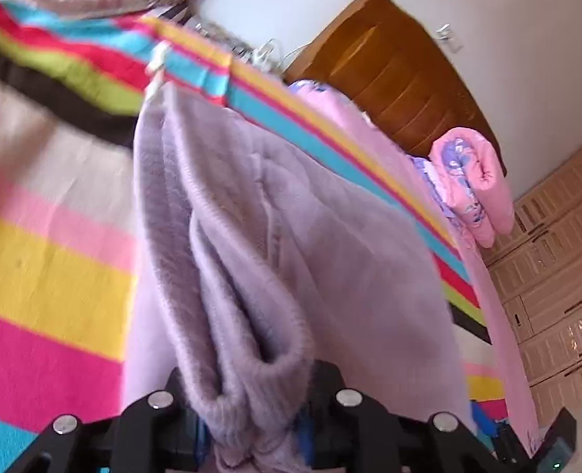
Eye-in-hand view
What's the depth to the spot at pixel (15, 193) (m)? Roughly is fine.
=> 0.12 m
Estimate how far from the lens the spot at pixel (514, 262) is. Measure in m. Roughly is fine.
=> 2.39 m
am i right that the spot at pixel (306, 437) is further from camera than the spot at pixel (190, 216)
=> nope
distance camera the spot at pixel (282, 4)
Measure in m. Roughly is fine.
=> 1.22 m
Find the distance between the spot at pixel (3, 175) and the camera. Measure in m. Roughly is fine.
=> 0.12 m
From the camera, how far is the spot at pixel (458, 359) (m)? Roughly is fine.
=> 0.26 m
